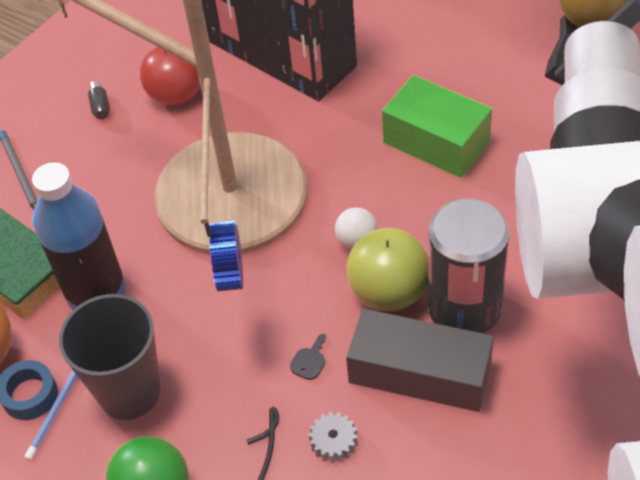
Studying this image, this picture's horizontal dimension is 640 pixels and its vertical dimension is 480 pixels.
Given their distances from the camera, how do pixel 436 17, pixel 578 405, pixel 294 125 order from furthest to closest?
pixel 436 17 > pixel 294 125 > pixel 578 405

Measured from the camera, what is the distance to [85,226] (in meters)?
0.975

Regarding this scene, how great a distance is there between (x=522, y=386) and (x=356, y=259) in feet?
0.591

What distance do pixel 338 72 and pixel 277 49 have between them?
6.9 cm

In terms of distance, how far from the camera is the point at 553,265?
75.8 centimetres

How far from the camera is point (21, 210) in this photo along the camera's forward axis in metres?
1.147

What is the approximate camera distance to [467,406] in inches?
38.32

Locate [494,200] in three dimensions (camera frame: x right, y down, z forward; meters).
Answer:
(0.169, -0.038, 1.113)

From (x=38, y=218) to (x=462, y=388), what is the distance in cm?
38.3

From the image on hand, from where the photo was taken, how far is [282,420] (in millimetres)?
985

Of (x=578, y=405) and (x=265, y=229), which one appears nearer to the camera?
(x=578, y=405)

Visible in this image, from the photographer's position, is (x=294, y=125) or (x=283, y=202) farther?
(x=294, y=125)

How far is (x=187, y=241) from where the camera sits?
1094mm

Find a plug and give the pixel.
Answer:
(98, 100)

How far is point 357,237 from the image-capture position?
1.061 meters

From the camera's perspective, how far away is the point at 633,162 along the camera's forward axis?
76.3 centimetres

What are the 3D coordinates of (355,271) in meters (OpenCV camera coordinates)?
(0.031, 0.028, 1.008)

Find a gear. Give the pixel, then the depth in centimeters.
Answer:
[331,444], 95.2 centimeters
